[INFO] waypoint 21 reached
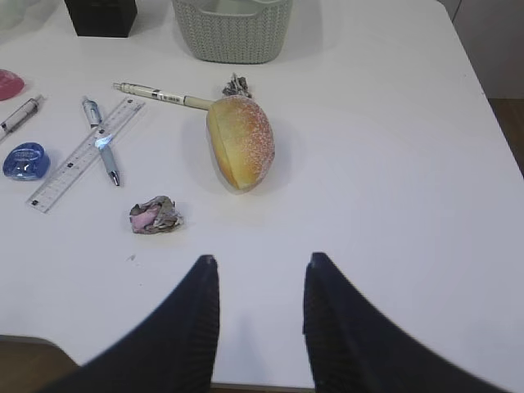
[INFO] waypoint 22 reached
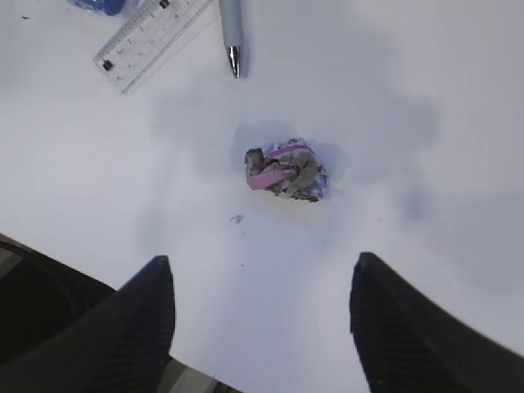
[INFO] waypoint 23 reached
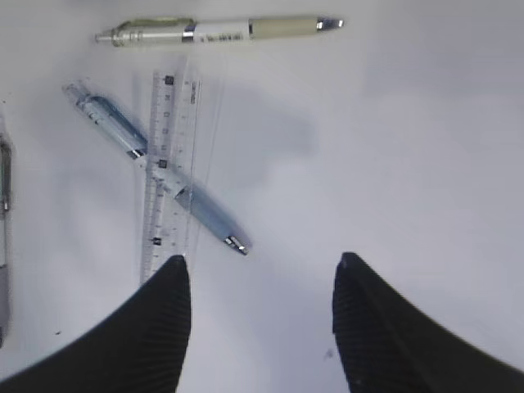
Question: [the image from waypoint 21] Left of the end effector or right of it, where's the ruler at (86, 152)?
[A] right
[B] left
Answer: [B] left

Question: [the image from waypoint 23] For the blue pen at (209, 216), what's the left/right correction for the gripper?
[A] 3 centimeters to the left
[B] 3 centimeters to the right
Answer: [A] 3 centimeters to the left

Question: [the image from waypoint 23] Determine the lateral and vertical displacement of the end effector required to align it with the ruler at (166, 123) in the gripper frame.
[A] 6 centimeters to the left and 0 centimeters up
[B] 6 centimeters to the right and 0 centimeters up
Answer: [A] 6 centimeters to the left and 0 centimeters up

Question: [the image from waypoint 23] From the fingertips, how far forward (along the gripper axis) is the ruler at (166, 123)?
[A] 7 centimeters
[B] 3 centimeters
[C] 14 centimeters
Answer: [C] 14 centimeters

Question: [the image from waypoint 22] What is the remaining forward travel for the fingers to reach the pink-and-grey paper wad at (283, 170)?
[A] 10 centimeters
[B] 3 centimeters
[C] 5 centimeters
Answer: [A] 10 centimeters

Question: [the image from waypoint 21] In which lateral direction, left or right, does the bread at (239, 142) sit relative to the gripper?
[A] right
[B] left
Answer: [B] left

